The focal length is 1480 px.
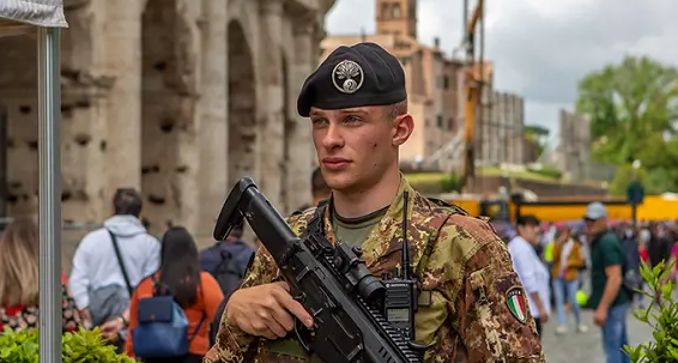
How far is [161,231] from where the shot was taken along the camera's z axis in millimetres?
26601

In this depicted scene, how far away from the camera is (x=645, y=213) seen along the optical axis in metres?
59.5

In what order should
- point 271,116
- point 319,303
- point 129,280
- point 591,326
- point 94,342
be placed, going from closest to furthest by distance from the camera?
1. point 319,303
2. point 94,342
3. point 129,280
4. point 591,326
5. point 271,116

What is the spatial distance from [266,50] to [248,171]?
9.12ft

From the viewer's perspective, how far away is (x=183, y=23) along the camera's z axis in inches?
1073

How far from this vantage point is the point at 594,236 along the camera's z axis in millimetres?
14204

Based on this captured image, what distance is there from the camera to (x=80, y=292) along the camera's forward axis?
981 cm

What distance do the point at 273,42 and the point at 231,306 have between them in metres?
30.0

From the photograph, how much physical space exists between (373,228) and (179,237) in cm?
462

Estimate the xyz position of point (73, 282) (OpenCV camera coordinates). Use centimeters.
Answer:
(-178, 68, 986)

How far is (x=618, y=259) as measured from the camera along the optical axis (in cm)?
1376

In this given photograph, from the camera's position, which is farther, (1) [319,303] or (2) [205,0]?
(2) [205,0]

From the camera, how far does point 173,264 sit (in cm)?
798

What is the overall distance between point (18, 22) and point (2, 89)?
799 inches

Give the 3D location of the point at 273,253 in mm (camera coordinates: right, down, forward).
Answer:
(-156, 172, 3531)

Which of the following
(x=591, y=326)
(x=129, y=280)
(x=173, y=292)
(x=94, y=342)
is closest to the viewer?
(x=94, y=342)

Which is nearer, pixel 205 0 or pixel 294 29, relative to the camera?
pixel 205 0

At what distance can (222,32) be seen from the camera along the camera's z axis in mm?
28624

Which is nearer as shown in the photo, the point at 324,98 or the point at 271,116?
the point at 324,98

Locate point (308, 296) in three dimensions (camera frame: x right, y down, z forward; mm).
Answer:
(-71, 266, 3421)

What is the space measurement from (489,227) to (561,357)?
50.8 ft

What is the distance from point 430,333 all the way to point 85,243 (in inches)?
271

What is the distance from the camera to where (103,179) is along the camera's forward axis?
23.1m
